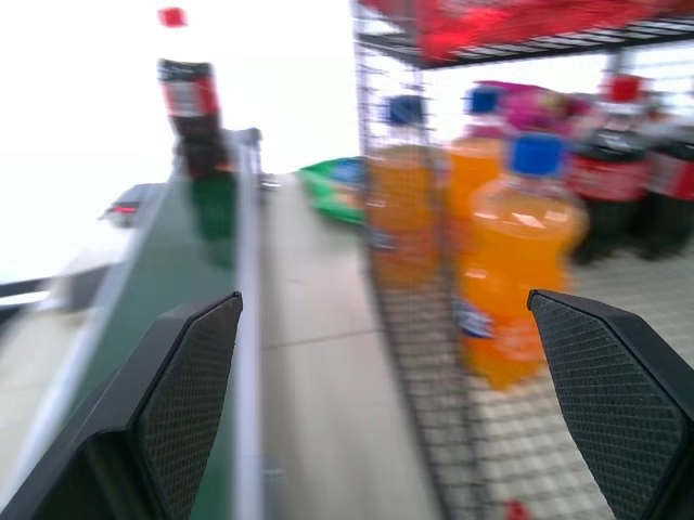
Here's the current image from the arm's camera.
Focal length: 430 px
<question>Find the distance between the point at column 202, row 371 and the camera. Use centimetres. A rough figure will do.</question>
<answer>8cm</answer>
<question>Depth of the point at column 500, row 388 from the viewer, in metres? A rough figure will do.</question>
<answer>0.29m</answer>
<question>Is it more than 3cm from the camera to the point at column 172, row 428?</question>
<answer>yes</answer>
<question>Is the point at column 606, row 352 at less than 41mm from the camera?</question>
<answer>no</answer>
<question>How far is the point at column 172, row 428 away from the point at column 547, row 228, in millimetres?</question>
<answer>216mm</answer>
